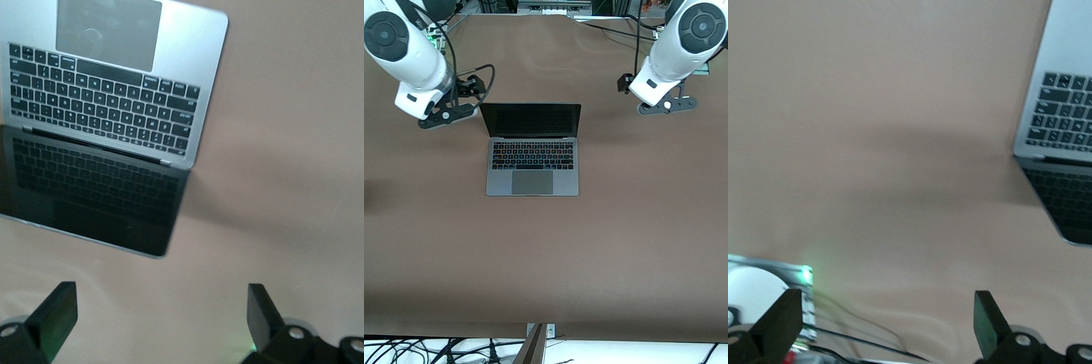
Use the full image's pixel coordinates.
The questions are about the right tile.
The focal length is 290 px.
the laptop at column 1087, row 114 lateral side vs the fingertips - Right
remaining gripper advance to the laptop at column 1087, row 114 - 25.1 cm
